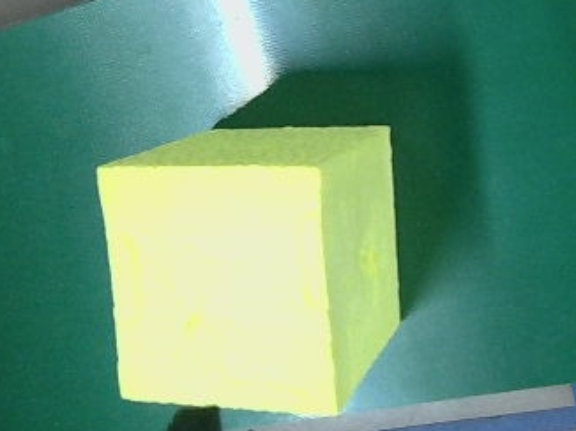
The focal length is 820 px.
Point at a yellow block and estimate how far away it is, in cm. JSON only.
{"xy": [251, 237], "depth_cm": 18.6}
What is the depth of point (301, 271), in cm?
18.4
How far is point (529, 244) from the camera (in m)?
0.238
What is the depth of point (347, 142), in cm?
21.6
